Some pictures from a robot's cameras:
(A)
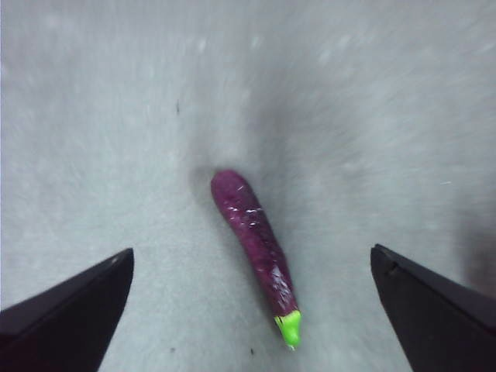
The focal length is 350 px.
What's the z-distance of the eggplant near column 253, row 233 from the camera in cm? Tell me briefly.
32 cm or so.
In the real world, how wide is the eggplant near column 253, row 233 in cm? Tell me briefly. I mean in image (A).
My estimate is 3 cm.
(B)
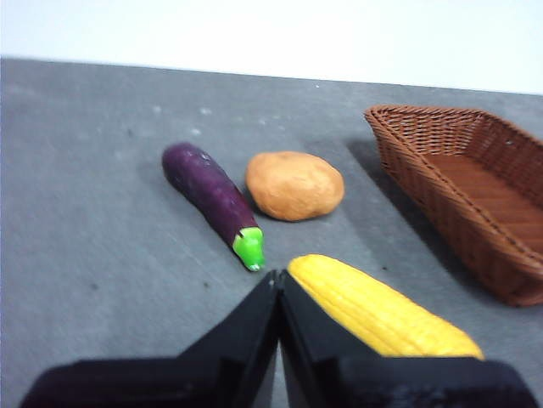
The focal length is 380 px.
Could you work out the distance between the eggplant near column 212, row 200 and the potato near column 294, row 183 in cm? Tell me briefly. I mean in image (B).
roughly 7 cm
